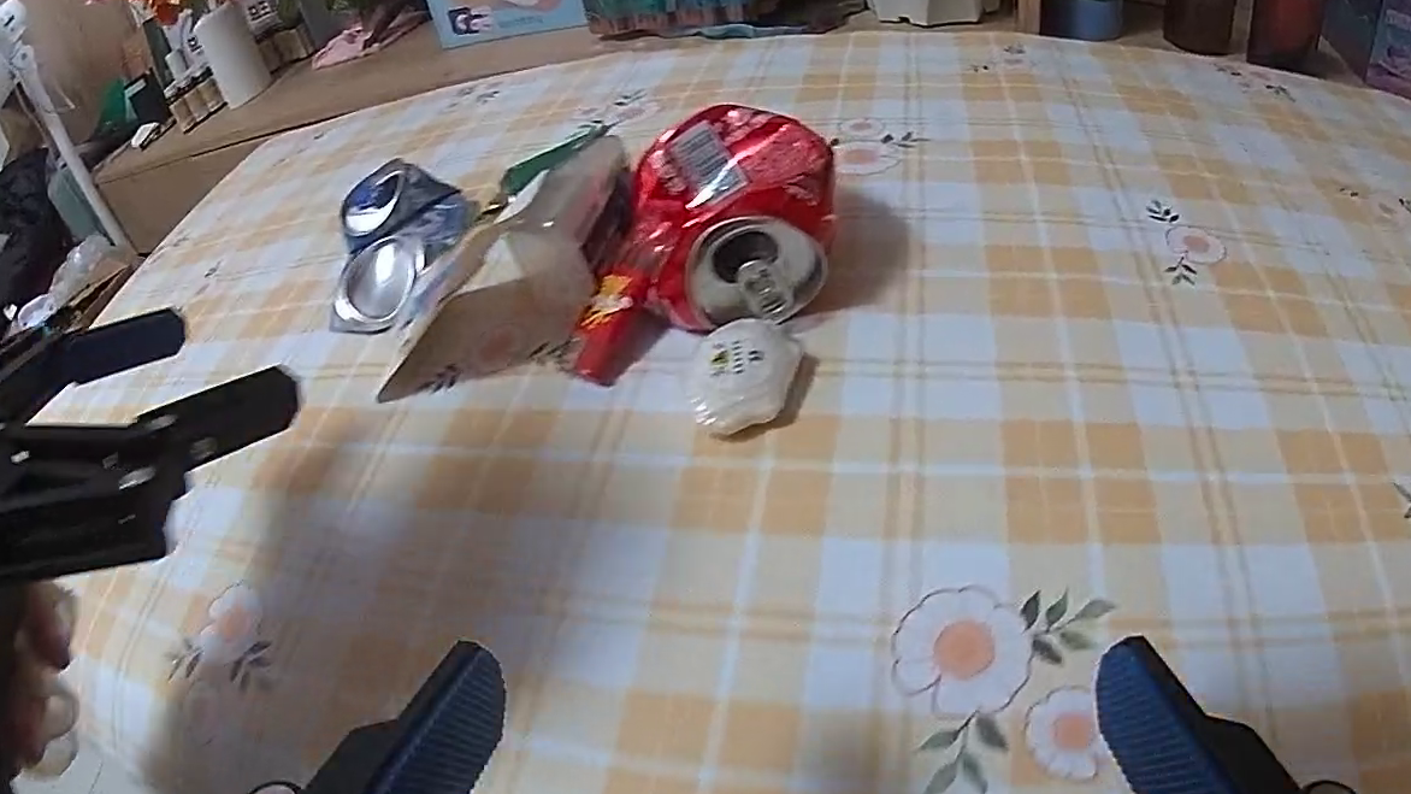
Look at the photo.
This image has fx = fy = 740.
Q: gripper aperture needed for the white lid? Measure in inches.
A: 1.4 inches
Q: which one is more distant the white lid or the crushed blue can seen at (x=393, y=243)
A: The farther one is the crushed blue can.
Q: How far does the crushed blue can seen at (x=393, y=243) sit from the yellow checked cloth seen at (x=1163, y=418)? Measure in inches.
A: Just about 13.9 inches.
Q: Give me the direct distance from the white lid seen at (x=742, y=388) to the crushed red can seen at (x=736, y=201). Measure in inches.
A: It comes to 2.7 inches.
